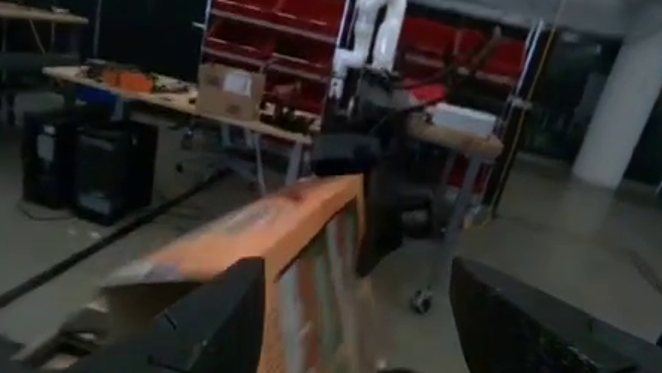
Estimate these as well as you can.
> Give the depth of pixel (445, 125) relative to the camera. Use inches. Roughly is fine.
100 in
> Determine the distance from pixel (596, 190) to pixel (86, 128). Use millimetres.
5020 mm
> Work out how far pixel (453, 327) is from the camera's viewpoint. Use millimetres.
2538 mm
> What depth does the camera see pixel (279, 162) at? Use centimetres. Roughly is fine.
369 cm
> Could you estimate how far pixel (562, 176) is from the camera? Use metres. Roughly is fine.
5.44 m
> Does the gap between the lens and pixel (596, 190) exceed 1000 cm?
No
